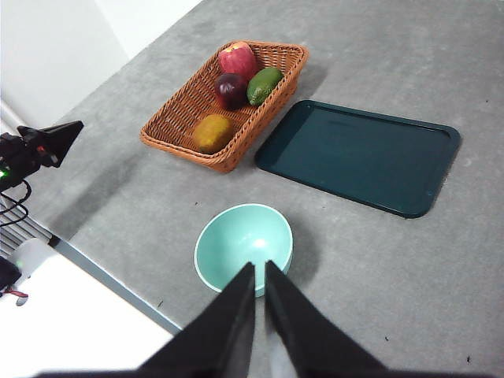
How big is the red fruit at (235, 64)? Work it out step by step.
Real size ≈ 6.5 cm
Opposite edges: (221, 69), (254, 58)
Size in the image = √((254 - 221)² + (69 - 58)²) = 35 px
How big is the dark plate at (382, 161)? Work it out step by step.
Real size ≈ 26.5 cm
Opposite edges: (279, 124), (443, 177)
Size in the image = √((443 - 279)² + (177 - 124)²) = 172 px
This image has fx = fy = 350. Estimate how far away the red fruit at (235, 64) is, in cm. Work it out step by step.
Depth = focal length × real size / size in the image = 350 × 6.5 / 35 = 65.0 cm
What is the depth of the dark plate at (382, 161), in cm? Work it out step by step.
Depth = focal length × real size / size in the image = 350 × 26.5 / 172 = 53.9 cm
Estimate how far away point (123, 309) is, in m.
0.467
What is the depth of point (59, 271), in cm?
53.2
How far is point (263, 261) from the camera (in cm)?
44.7
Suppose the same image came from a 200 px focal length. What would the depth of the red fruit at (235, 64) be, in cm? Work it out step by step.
Depth = focal length × real size / size in the image = 200 × 6.5 / 35 = 37.1 cm
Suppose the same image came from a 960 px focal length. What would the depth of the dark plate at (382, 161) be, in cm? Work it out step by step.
Depth = focal length × real size / size in the image = 960 × 26.5 / 172 = 147.9 cm
